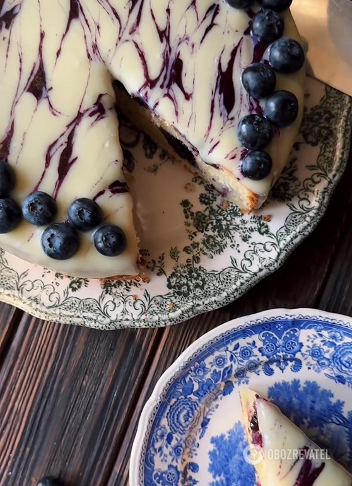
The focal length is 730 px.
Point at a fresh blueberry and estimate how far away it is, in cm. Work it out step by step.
Location: (60, 241)
Opposite edges: (41, 235), (79, 247)
Span in the image = sqrt((79 - 41)**2 + (247 - 235)**2) = 40 px
Physical span ~ 1.7 cm
Depth = focal length * physical span / span in the image = 730 * 1.7 / 40 = 31.0 cm
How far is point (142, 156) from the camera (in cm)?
36.8
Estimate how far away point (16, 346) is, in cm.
36.9
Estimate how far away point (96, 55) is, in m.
0.339
